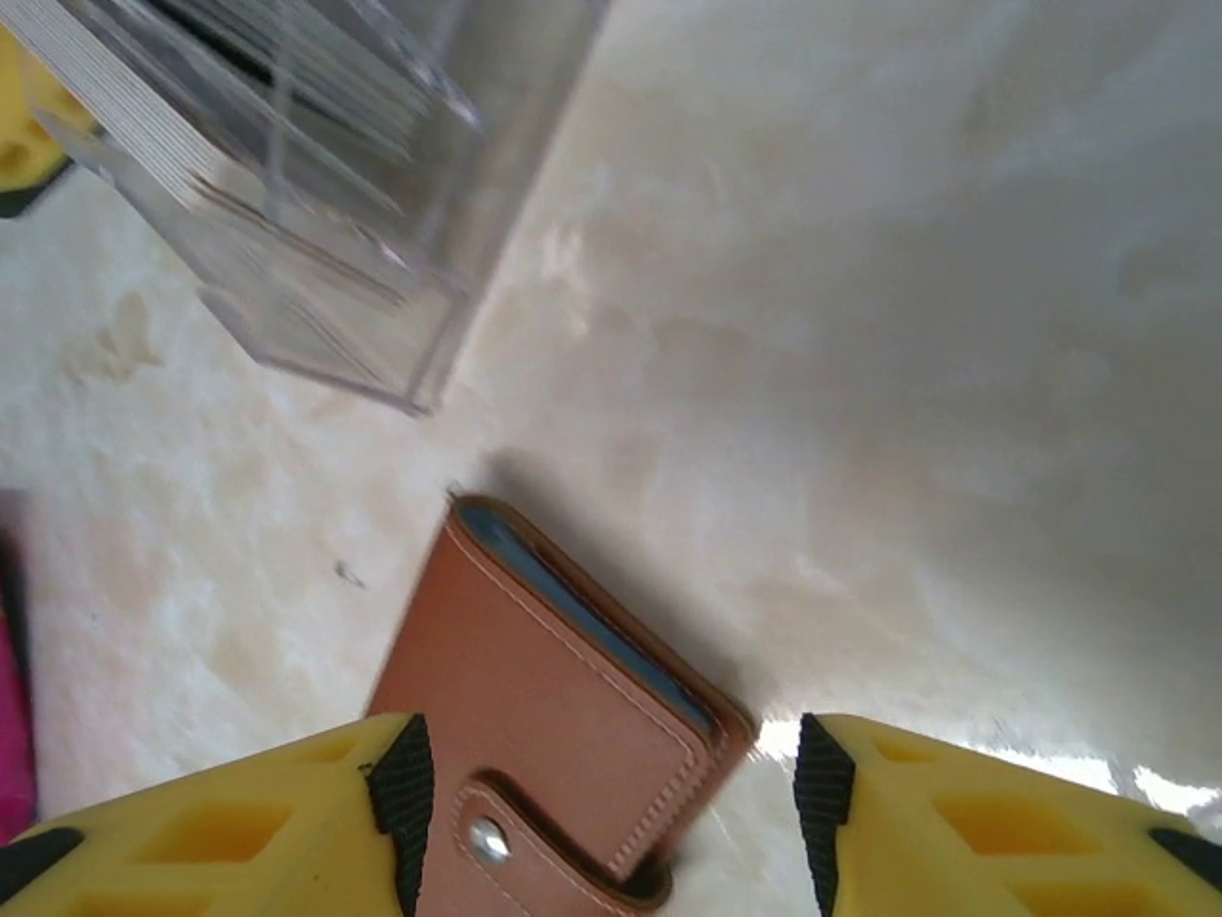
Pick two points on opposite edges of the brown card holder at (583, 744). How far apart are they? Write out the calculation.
Physical span: about 7.5 cm
Edge pixels: (386, 666), (683, 832)
Span in the image = sqrt((683 - 386)^2 + (832 - 666)^2) = 340 px
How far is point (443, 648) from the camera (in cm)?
16.0
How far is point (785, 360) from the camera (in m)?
0.126
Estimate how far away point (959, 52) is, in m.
0.104
